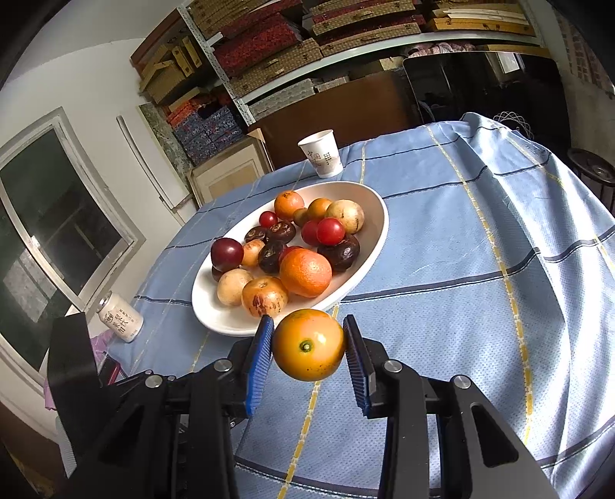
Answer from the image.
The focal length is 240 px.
### What is the distance between the spot at column 110, row 326 and the spot at column 273, row 237, measured point to point?
A. 23.5 inches
B. 13.7 inches
B

### The spot at column 163, row 139 further away than the spot at column 363, row 300?
A. Yes
B. No
A

### Work out how far the spot at column 291, row 103 is from the spot at column 303, row 435.
A. 84.0 inches
B. 55.0 inches
B

